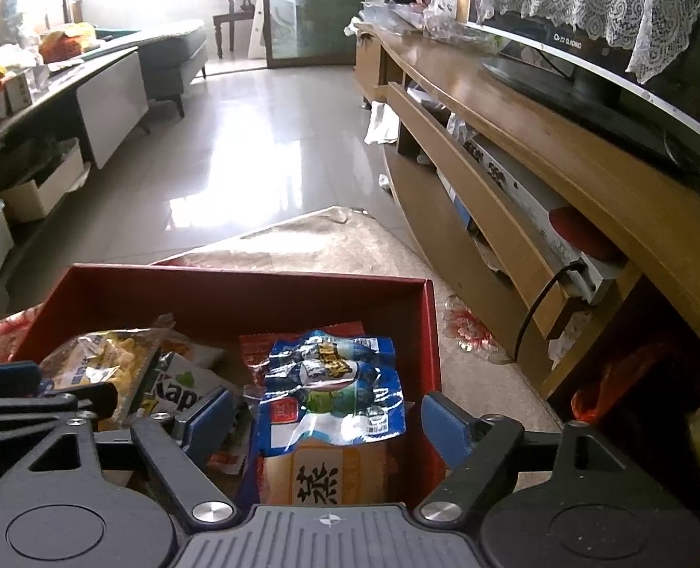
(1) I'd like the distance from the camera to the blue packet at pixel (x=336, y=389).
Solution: The blue packet at pixel (x=336, y=389) sits about 17.0 centimeters away.
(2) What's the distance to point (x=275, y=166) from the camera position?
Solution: 110.8 centimeters or so.
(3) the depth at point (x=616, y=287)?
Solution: About 27.9 centimeters.
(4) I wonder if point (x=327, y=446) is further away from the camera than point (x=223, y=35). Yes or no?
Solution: No.
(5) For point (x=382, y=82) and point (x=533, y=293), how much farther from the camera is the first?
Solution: Around 78.7 centimeters deeper.
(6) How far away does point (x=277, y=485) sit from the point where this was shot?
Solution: That's 14.5 centimeters.
